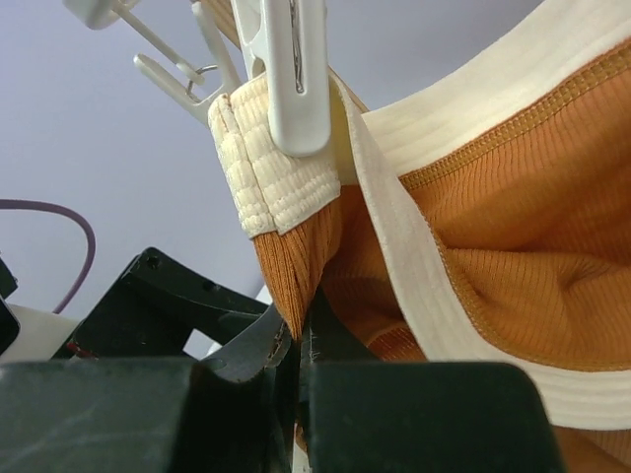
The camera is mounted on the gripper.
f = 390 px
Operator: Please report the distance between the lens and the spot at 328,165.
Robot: Depth: 10.6cm.
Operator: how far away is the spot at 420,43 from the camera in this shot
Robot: 47.1cm, roughly.
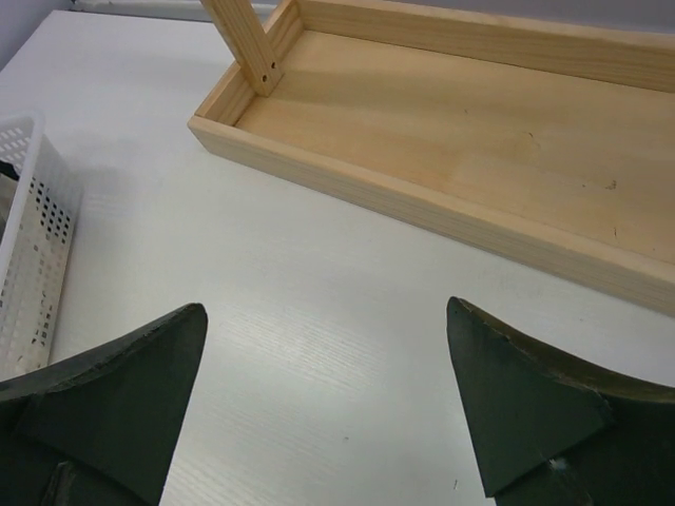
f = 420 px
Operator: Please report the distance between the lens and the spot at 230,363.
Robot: Depth: 39.5cm.
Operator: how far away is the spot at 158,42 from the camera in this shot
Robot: 64.7cm, roughly.
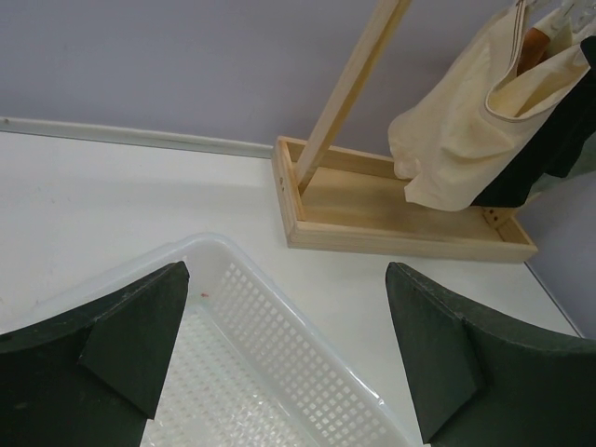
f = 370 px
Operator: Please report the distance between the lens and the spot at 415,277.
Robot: Depth: 12.0cm.
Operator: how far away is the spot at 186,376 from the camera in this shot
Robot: 41.3cm, roughly.
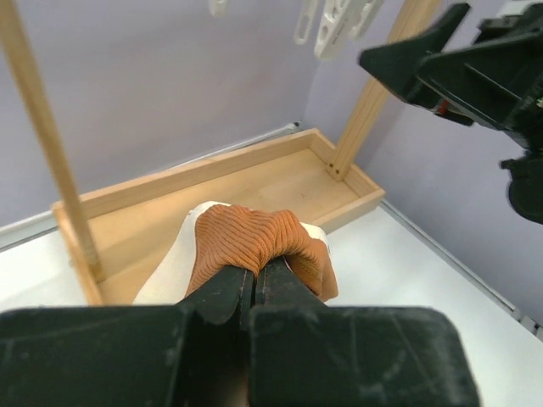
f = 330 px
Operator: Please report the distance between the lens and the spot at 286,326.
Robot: Depth: 3.3cm.
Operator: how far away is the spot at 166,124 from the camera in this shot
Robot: 60.8cm, roughly.
